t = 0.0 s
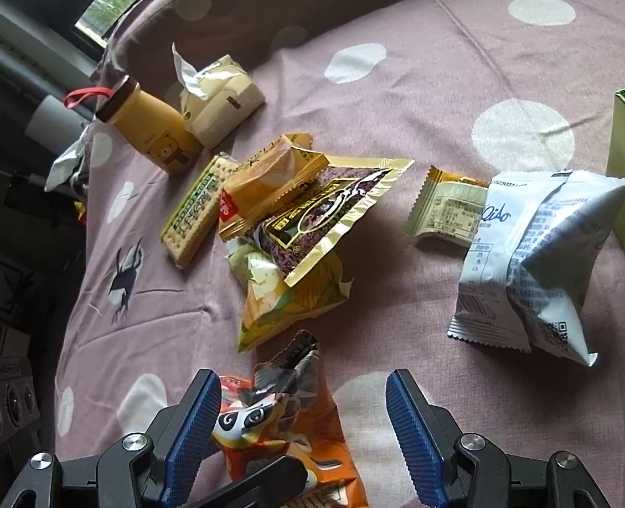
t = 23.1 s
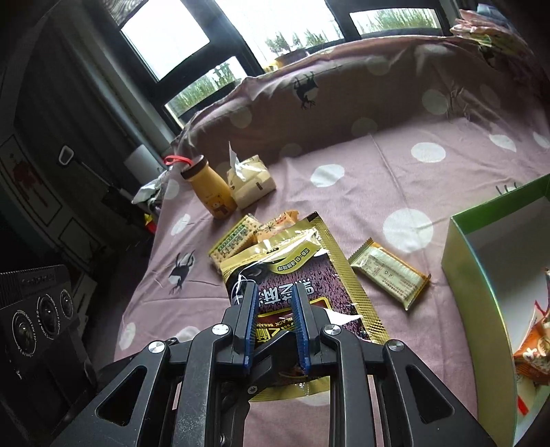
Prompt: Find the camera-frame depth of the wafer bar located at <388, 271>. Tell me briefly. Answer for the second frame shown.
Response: It's roughly 19.7 cm from the lens.

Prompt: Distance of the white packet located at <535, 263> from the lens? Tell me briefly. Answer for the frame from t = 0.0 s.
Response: Close to 9.6 cm.

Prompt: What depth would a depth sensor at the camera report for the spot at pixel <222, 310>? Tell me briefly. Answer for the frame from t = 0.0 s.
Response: The depth is 24.1 cm.

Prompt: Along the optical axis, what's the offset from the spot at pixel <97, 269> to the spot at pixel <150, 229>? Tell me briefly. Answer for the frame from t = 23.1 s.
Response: I'd say -69.4 cm.

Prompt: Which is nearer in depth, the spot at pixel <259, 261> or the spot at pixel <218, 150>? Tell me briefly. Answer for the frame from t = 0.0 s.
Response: the spot at pixel <259, 261>

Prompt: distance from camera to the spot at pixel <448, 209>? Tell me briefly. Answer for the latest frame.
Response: 20.3 cm, roughly.

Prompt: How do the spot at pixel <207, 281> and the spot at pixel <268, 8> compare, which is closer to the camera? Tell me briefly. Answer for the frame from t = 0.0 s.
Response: Looks like the spot at pixel <207, 281>.

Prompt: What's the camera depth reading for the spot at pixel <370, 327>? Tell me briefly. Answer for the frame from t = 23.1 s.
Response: I'd say 10.6 cm.

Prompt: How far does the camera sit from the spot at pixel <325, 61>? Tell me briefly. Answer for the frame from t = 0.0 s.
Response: Looks like 32.6 cm.

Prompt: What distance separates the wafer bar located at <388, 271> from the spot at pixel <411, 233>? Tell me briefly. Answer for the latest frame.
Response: The distance is about 6.4 cm.

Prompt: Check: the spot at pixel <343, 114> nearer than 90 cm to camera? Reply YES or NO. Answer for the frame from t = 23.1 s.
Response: YES

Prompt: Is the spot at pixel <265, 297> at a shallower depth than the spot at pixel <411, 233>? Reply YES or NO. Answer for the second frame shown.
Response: YES

